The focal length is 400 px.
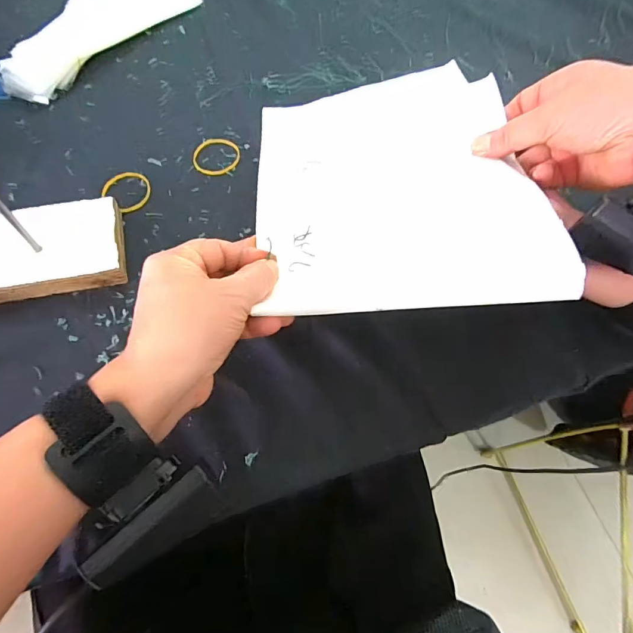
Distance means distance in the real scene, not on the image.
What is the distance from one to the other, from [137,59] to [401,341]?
0.391 m

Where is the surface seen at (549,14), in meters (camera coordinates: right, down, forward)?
(0.259, -0.341, 0.501)

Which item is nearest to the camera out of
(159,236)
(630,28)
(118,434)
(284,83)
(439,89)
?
(118,434)

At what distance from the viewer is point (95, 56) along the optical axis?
0.401 m

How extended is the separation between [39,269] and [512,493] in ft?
3.401

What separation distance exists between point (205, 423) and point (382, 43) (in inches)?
17.41

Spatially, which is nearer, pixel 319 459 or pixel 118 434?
pixel 118 434

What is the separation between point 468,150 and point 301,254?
0.493 ft

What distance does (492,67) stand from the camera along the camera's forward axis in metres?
0.449

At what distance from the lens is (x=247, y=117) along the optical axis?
0.380 m

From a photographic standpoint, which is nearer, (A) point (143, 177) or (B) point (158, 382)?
(B) point (158, 382)

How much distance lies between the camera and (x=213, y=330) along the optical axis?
19.5cm

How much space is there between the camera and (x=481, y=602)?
0.850m

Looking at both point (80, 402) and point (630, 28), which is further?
point (630, 28)

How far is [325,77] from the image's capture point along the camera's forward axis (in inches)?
16.25

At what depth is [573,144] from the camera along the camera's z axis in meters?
0.253

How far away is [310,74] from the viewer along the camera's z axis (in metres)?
0.415

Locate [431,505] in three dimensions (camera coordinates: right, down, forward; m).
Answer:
(0.138, 0.235, 0.506)

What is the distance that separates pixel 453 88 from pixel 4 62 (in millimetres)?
404

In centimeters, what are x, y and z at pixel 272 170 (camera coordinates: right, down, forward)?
(-3.7, -11.3, 31.8)

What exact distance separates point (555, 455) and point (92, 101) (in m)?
1.139

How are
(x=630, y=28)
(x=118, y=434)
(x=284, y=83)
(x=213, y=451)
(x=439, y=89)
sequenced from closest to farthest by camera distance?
(x=118, y=434)
(x=213, y=451)
(x=439, y=89)
(x=284, y=83)
(x=630, y=28)

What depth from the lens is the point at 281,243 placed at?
0.266 meters
